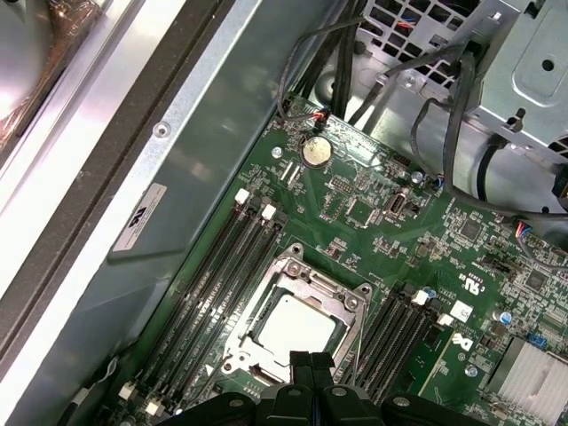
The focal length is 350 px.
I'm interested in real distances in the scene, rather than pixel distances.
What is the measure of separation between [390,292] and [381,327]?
24 mm

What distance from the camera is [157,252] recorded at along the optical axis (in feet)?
0.599

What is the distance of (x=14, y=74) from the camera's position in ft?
0.839

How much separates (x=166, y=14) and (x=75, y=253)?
0.806 ft

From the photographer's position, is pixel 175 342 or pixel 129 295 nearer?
pixel 129 295

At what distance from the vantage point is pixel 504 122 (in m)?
0.169

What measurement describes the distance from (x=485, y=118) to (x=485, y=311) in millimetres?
142

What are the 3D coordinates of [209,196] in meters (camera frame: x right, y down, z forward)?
(-0.047, -0.013, 0.221)

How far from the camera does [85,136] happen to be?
268 millimetres

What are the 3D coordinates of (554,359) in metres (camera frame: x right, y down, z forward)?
(0.184, 0.097, 0.236)

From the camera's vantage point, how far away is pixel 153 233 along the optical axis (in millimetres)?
162

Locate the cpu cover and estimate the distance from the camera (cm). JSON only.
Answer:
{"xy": [316, 282], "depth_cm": 24.0}

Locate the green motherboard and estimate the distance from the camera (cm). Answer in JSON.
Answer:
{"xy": [374, 232], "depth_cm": 24.8}

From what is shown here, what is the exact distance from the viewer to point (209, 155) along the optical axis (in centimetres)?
17.5

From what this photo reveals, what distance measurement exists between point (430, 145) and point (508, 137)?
0.288 ft

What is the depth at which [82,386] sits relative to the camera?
0.199 meters

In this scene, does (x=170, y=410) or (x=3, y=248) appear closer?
(x=170, y=410)

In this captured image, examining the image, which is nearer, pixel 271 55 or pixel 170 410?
pixel 271 55

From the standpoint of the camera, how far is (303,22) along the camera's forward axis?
20.6 cm
